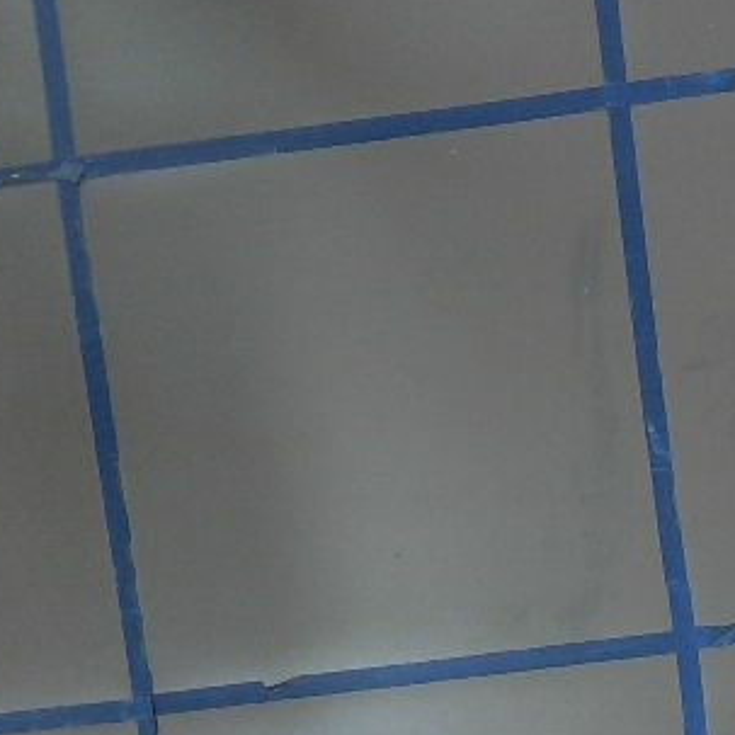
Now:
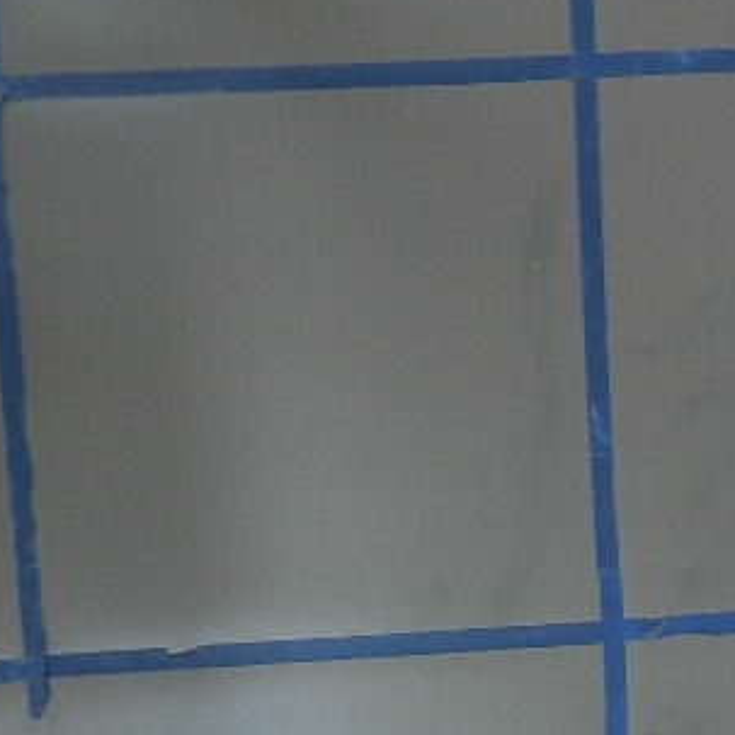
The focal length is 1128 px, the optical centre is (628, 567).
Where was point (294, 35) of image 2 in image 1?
[345, 92]
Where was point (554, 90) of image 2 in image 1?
[590, 122]
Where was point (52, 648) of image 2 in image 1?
[156, 688]
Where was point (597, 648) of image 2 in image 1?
[672, 658]
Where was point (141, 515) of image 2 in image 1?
[231, 557]
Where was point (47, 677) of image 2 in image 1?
[154, 716]
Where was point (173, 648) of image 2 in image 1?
[269, 681]
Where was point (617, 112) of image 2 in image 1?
[652, 137]
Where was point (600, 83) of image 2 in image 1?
[634, 111]
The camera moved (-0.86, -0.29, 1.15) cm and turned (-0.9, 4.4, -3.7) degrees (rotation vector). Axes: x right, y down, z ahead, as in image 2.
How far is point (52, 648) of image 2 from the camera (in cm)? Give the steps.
Same point in image 1: (156, 688)
Lens distortion: small
With the camera's turn undone = (156, 688) rotated by (0.9, -4.4, 3.7) degrees = (45, 640)
Parallax in y = 640 - 648 = -8 px, too small to triangulate
Depth ≈ 48.1 cm
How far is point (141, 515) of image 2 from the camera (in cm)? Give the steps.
Same point in image 1: (231, 557)
Lens distortion: small
With the camera's turn undone = (231, 557) rotated by (0.9, -4.4, 3.7) degrees = (133, 509)
Parallax in x = 133 - 141 = -8 px, too small to triangulate
Depth ≈ 47.8 cm
